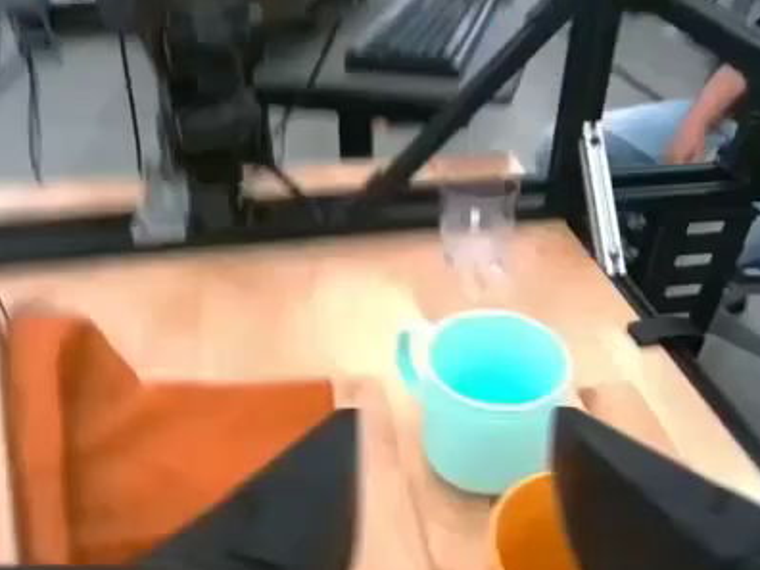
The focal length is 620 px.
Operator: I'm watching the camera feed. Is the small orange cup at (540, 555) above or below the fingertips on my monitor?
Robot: below
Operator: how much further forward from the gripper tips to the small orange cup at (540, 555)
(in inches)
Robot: about 5.8 in
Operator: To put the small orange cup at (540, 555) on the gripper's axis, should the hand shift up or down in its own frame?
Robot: down
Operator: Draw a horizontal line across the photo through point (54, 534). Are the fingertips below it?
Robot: no
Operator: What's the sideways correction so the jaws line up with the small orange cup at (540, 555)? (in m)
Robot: right: 0.056 m
